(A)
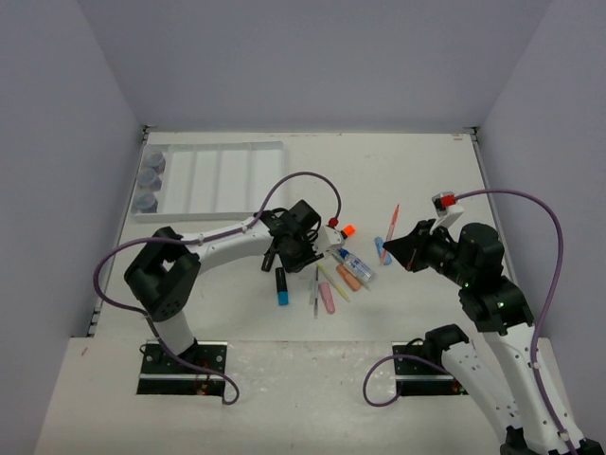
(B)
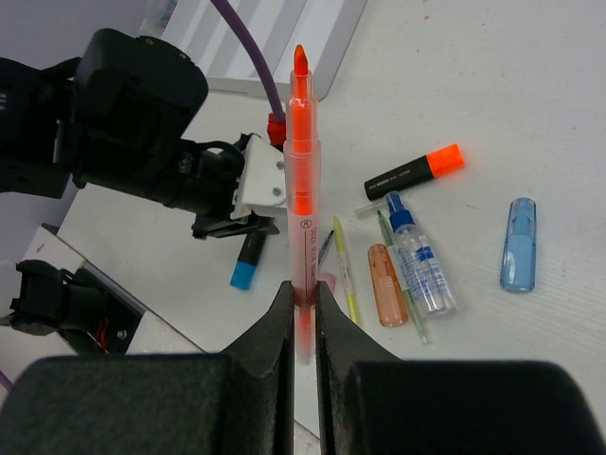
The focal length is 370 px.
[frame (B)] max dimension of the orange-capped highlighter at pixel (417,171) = 104 mm
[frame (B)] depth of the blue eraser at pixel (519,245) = 324 mm
